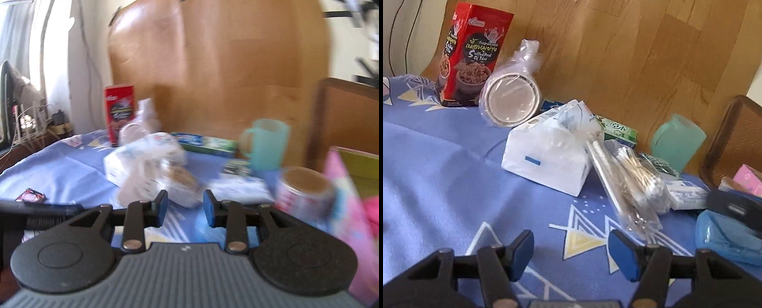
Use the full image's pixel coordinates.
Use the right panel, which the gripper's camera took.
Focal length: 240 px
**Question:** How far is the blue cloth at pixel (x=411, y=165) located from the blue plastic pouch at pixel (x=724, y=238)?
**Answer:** 33.6 cm

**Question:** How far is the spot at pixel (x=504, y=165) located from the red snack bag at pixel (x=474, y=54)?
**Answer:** 23.6 cm

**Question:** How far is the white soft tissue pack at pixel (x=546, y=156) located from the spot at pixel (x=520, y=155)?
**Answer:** 2.7 cm

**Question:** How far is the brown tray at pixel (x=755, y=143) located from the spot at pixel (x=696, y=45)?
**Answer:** 28.3 cm

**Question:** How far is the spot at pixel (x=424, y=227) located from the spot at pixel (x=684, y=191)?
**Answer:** 30.3 cm

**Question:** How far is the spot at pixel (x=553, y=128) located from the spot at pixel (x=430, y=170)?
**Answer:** 12.5 cm

